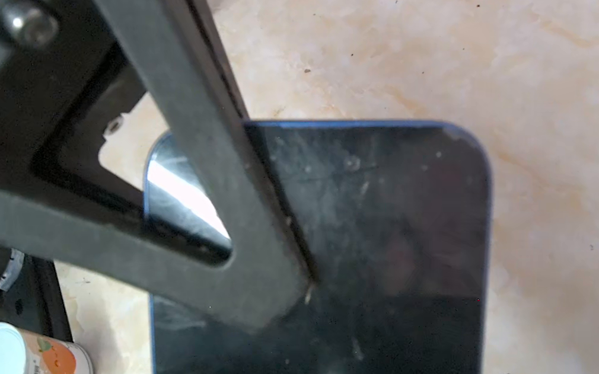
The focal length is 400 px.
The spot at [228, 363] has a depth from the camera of 8.6 cm.
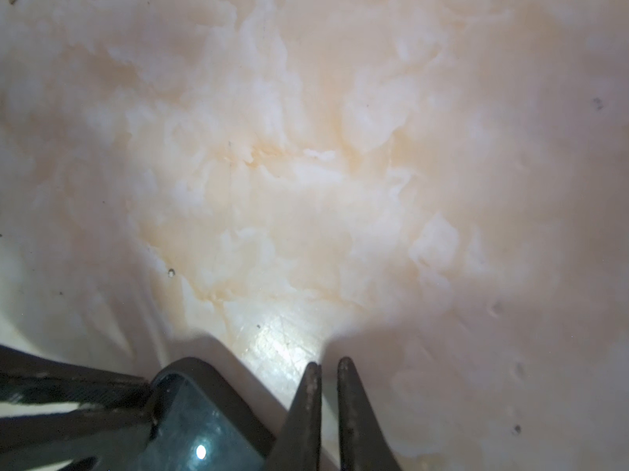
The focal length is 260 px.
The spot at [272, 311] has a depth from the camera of 10.7 cm.
